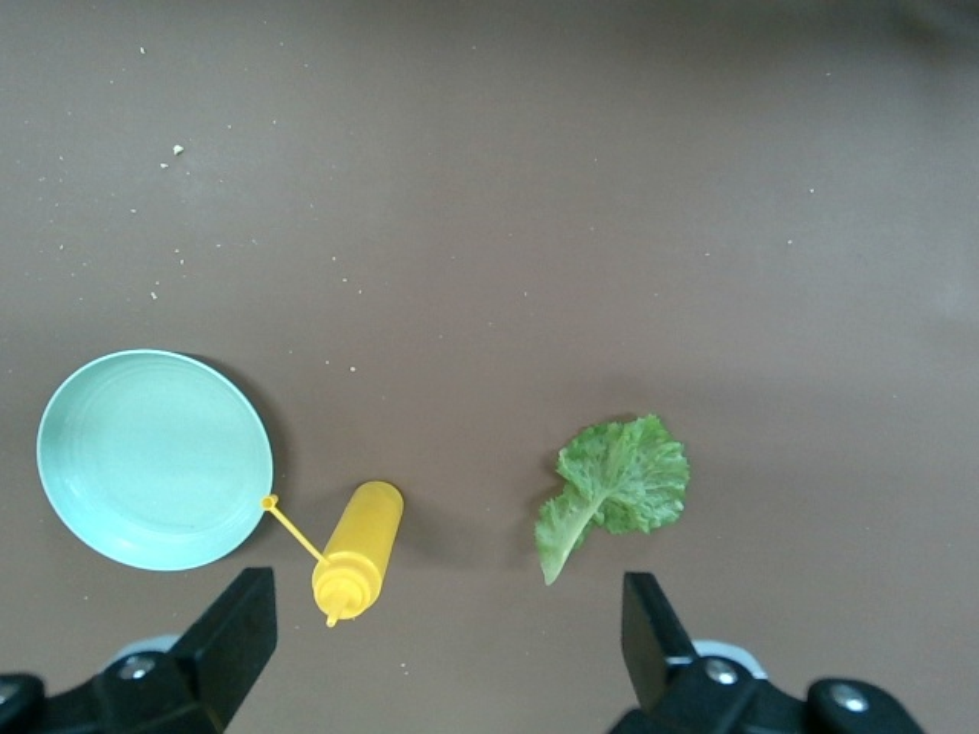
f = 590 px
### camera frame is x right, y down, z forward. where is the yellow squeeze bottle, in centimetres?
-9.4, 13.1, 39.5

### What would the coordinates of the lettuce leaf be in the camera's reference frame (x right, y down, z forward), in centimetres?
11.5, 8.9, 52.3

